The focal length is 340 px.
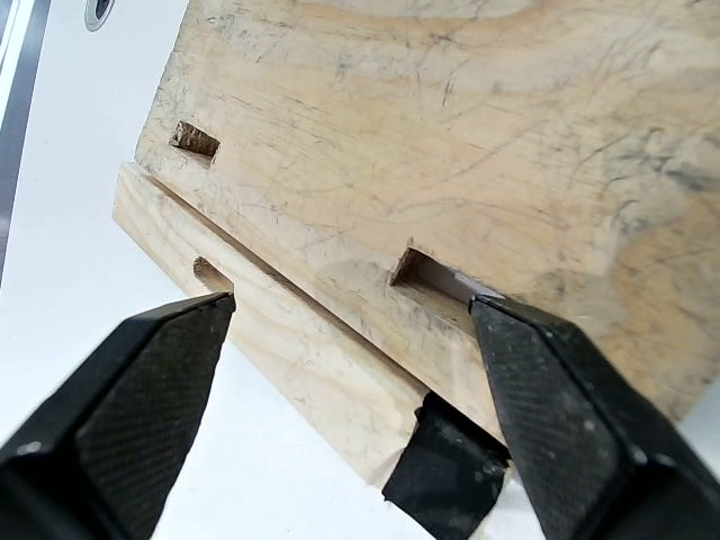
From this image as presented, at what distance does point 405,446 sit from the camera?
0.331ft

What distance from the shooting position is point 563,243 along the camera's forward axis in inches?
3.36

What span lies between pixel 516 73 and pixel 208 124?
0.420 feet

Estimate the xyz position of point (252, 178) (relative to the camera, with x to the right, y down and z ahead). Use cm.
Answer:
(-4.4, -4.5, 14.0)

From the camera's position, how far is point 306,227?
0.12m

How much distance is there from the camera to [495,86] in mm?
96

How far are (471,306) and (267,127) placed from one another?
0.351ft

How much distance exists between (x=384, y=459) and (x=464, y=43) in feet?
0.42

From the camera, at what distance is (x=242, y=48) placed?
14.5 cm

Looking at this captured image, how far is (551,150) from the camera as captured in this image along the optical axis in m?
0.09

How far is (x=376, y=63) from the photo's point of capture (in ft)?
0.37

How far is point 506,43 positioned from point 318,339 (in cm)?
10.8

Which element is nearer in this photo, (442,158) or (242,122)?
(442,158)

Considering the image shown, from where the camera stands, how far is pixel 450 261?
9.9 centimetres

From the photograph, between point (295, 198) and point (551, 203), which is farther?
point (295, 198)

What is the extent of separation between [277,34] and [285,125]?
0.04m

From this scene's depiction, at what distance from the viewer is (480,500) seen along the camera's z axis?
0.325 ft

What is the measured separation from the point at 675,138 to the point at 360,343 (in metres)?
0.10

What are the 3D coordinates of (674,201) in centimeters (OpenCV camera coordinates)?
(6.9, -1.9, 7.5)

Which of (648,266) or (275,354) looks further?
(275,354)

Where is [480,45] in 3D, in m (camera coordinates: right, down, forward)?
(0.037, -0.073, 0.104)
